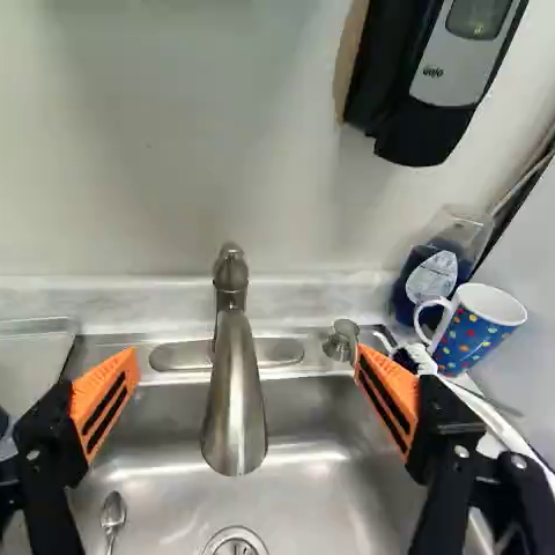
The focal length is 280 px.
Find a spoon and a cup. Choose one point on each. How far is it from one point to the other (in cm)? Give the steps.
Spoon: pixel (113, 508), depth ~ 46.0 cm
Cup: pixel (481, 315), depth ~ 37.7 cm
Difference in the image plane ~ 63.4 cm
Depth difference = 46.0 - 37.7 = 8.3 cm
Total distance = sqrt(difference in the image plane**2 + depth difference**2) = sqrt(63.4**2 + 8.3**2) = 63.9 cm
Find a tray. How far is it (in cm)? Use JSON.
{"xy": [16, 357], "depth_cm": 45.0}
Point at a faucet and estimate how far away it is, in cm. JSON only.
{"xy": [235, 427], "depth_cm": 20.3}
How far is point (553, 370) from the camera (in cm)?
40.2
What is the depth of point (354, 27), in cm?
29.9
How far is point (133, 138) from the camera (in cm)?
34.6
